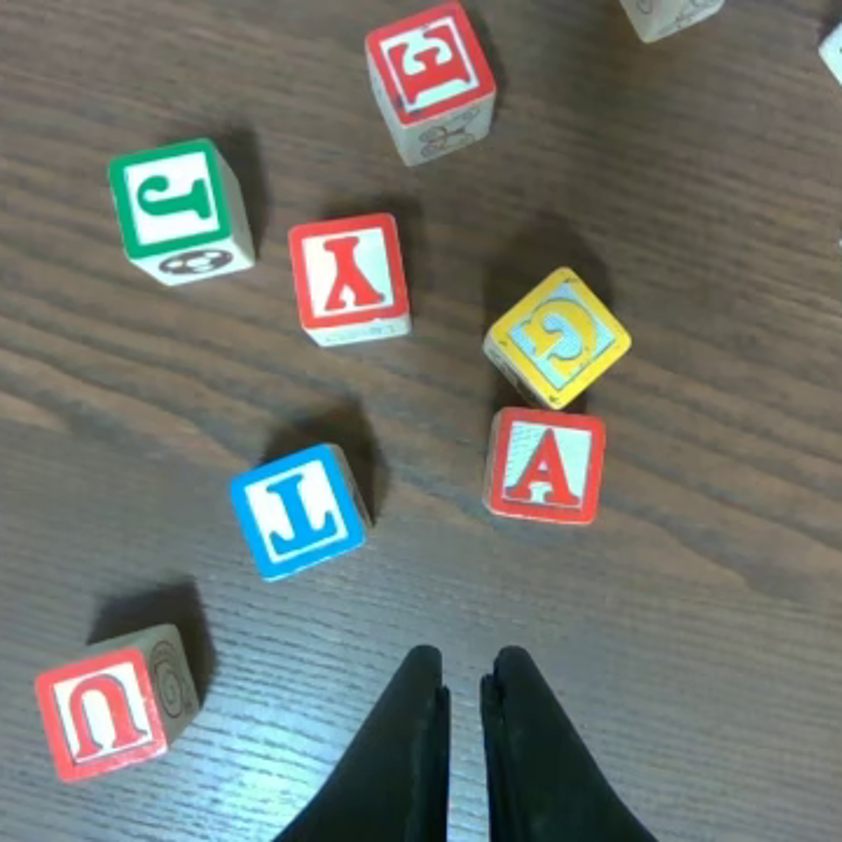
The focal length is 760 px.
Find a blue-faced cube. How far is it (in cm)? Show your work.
Pixel: (298, 504)
Endpoints: (243, 533), (354, 489)
Size in the image = sqrt((354 - 243)^2 + (533 - 489)^2) = 119 px
Real size ≈ 3.3 cm
Depth = focal length * real size / size in the image = 760 * 3.3 / 119 = 21.1 cm
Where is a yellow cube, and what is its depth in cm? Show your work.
Pixel: (557, 340)
Endpoints: (512, 380), (599, 302)
Size in the image = sqrt((599 - 512)^2 + (380 - 302)^2) = 117 px
Real size ≈ 3.3 cm
Depth = focal length * real size / size in the image = 760 * 3.3 / 117 = 21.4 cm
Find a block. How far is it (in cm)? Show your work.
Pixel: (178, 195)
Endpoints: (167, 148), (196, 278)
Size in the image = sqrt((196 - 167)^2 + (278 - 148)^2) = 133 px
Real size ≈ 3.8 cm
Depth = focal length * real size / size in the image = 760 * 3.8 / 133 = 21.7 cm
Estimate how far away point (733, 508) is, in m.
0.244
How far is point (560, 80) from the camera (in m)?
0.249
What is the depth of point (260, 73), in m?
0.246
